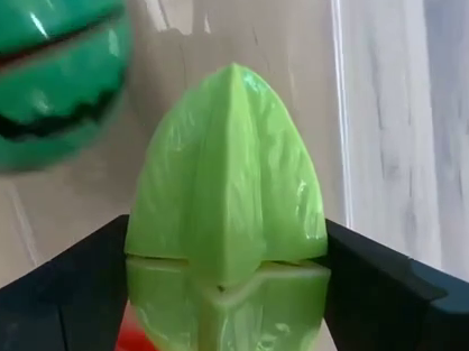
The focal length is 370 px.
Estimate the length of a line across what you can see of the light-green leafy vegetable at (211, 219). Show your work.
Physical size ≈ 4.5 cm
Endpoints: (132, 211), (326, 231)
Apparent size = √((326 − 132)² + (231 − 211)²) = 195 px
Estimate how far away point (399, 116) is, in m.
0.120
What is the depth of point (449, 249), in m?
0.133
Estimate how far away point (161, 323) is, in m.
0.085
